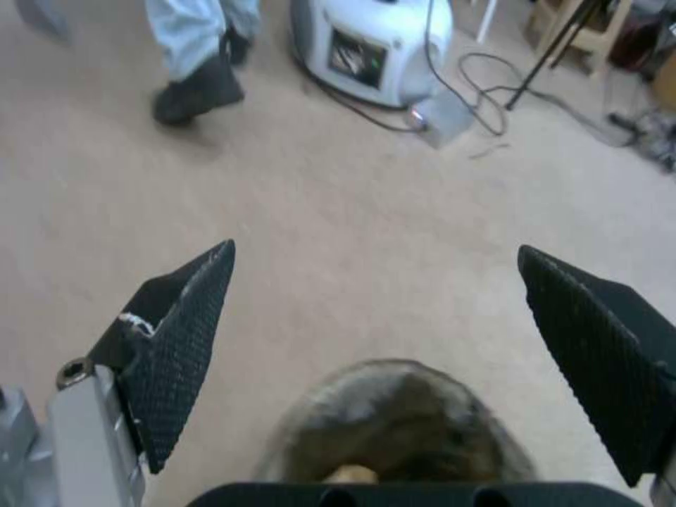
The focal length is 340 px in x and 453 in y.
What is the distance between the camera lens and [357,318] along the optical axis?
66.6 centimetres

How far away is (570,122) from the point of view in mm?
1431

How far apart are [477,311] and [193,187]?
2.151ft

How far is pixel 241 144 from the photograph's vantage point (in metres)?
0.880

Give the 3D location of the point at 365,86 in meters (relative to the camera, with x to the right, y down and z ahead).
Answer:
(0.089, -0.399, 1.074)

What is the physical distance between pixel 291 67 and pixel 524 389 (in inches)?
38.79

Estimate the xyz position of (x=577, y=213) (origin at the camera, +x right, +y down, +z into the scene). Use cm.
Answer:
(74.8, -9.9, 105.9)

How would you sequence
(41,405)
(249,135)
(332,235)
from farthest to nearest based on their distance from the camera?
(249,135)
(332,235)
(41,405)

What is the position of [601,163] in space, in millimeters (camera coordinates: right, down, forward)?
(998, -262, 1287)

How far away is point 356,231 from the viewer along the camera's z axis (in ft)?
2.623

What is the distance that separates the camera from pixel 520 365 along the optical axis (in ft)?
2.263

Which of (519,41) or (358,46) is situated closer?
(358,46)

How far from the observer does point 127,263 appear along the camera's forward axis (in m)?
0.616

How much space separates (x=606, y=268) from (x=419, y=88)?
2.200 feet

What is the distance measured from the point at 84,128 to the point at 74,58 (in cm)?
26.2

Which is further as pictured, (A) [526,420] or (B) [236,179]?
(B) [236,179]

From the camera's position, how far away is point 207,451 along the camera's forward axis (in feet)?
1.593

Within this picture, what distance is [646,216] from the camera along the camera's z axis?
114.0 centimetres

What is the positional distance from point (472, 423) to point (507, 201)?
813 mm

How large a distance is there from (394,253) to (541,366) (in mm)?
347

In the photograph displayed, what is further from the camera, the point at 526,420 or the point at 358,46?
the point at 358,46

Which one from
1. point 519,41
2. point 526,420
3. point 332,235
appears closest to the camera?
point 526,420

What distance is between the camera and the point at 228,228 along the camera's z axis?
71.5 cm
